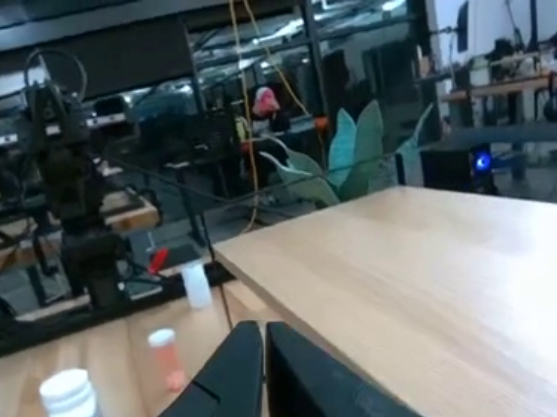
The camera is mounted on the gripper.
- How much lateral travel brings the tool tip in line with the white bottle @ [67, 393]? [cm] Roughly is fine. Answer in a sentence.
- In the left-right direction, the white bottle @ [67, 393] is displaced from the claw by 13 centimetres to the left.
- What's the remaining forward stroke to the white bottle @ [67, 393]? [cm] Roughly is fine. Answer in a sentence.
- Ignoring sideways offset, the white bottle @ [67, 393] is ahead of the fingertips along the gripper's axis by 23 centimetres.
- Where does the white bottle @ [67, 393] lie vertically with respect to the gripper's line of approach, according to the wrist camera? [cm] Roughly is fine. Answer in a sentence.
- In tool coordinates, the vertical delta from the gripper's pointing axis to the white bottle @ [67, 393] is 17 centimetres down.
